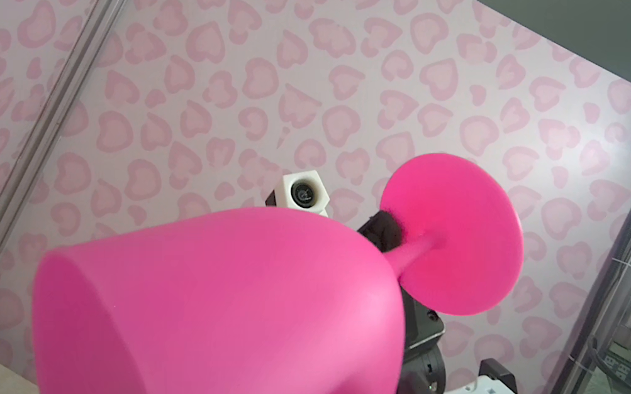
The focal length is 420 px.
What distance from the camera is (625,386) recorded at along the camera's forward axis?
678 millimetres

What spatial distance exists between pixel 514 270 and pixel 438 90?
643mm

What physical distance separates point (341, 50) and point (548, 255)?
1.701 ft

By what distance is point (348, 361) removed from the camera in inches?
3.96

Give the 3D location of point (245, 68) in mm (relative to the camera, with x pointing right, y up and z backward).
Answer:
(-131, 226, -761)

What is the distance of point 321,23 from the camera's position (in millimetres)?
758

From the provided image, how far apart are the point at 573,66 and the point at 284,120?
0.544 metres

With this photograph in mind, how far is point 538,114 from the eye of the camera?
77.7cm

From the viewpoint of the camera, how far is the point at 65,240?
77.9 cm

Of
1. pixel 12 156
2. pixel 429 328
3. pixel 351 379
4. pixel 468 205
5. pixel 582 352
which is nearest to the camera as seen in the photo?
pixel 351 379

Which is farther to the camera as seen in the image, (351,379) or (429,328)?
(429,328)

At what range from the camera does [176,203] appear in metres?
0.780

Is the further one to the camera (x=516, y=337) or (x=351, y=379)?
(x=516, y=337)

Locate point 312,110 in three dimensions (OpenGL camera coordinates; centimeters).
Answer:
(-0.7, 15.3, -77.3)

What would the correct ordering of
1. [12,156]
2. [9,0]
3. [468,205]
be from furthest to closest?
[12,156] → [9,0] → [468,205]

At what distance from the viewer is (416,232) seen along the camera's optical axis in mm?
217

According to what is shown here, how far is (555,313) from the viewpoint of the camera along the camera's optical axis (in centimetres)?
80.0

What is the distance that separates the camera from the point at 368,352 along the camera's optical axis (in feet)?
0.352

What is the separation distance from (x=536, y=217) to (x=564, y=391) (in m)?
0.283

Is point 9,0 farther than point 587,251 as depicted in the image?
No

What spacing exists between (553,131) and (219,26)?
64.3cm

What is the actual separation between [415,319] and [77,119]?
28.80 inches

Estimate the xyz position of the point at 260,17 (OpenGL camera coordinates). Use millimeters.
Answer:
(-102, 312, -752)
